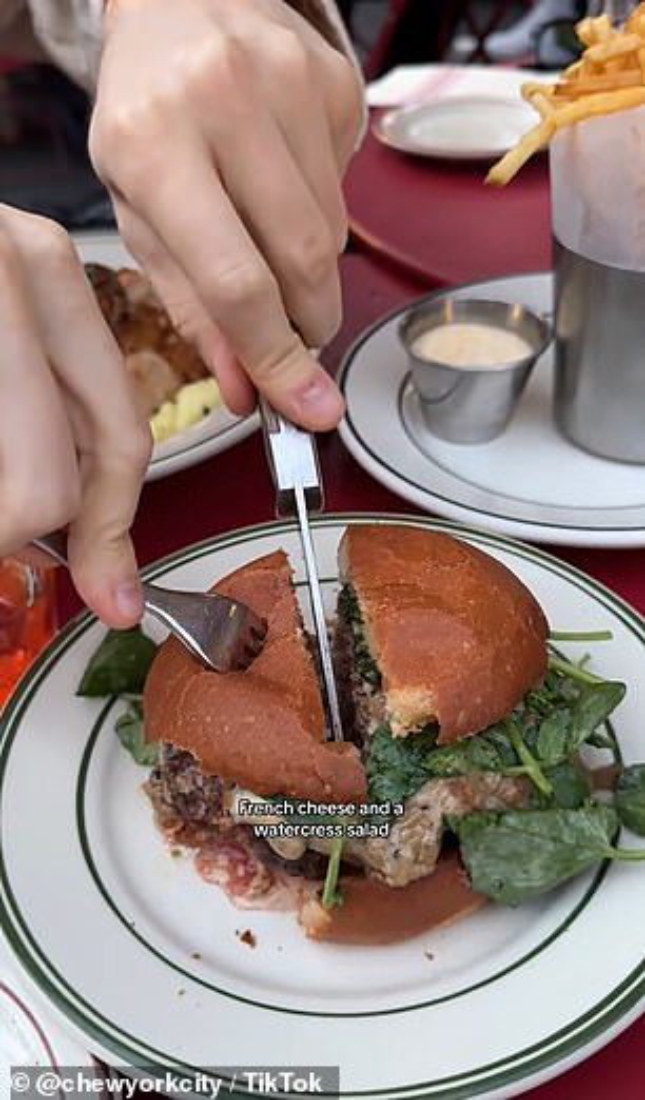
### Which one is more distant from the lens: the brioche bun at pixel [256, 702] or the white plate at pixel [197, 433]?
the white plate

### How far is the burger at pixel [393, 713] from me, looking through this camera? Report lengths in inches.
about 25.6 inches

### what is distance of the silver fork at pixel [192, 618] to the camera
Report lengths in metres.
about 0.679 metres

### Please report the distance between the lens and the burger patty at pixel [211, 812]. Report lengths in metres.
about 0.663 metres

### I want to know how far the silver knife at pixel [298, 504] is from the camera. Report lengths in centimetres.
about 66.9 centimetres

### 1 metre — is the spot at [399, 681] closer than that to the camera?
yep

